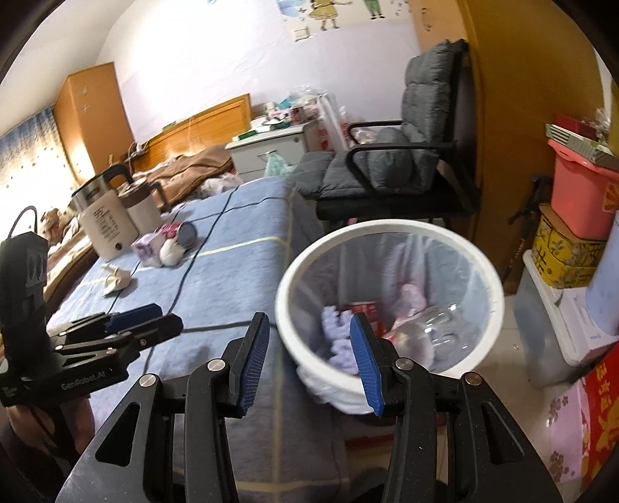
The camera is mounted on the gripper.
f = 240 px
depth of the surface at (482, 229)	59.1 cm
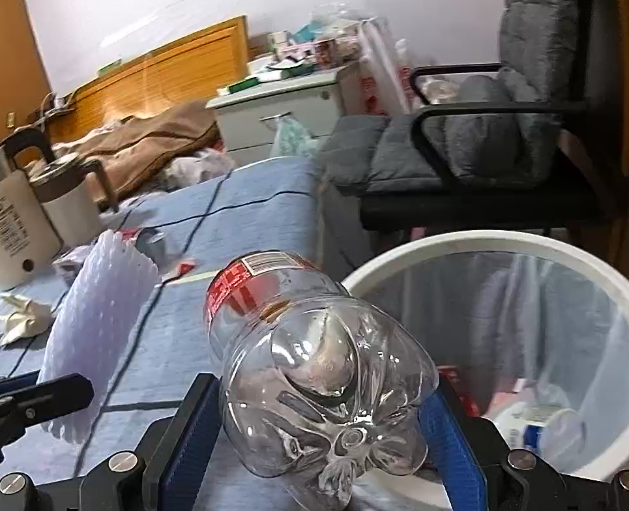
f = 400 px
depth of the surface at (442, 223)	63.4 cm
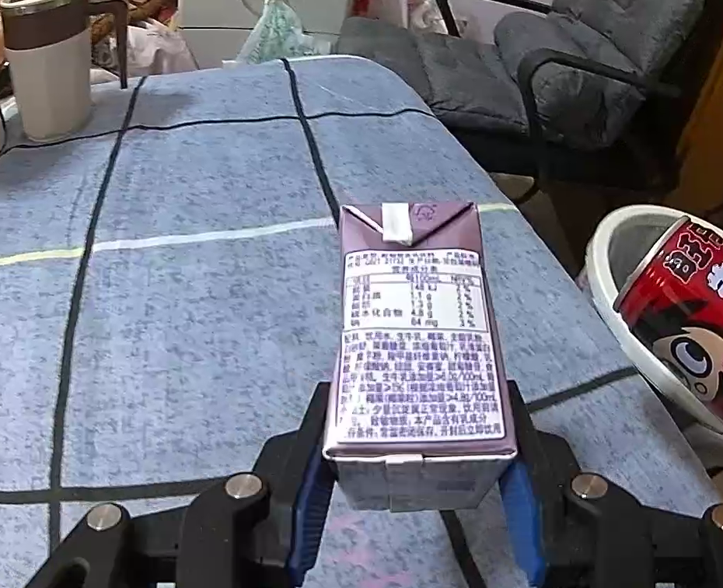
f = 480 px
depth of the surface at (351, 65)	50.6 cm
